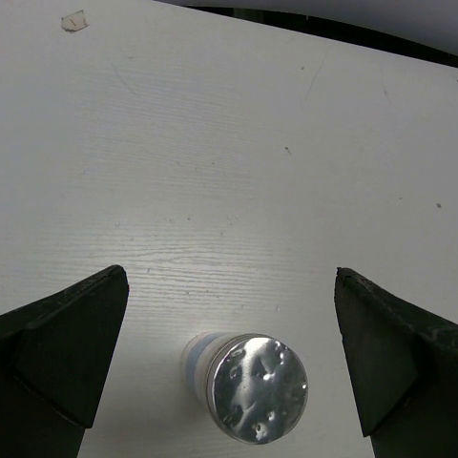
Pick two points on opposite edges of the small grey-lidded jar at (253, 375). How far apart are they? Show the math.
Physical span ≈ 5.5 cm
Opposite edges: (208, 410), (289, 348)
Span in the image = √((289 - 208)² + (410 - 348)²) = 102 px
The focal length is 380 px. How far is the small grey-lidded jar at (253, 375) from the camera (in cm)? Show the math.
Depth = focal length · physical span / span in the image = 380 · 5.5 / 102 = 20.5 cm
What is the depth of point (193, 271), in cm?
36.1
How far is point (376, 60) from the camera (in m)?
0.494
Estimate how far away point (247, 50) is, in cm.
44.3
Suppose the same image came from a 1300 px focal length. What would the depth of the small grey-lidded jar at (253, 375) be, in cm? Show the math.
Depth = focal length · physical span / span in the image = 1300 · 5.5 / 102 = 70.1 cm
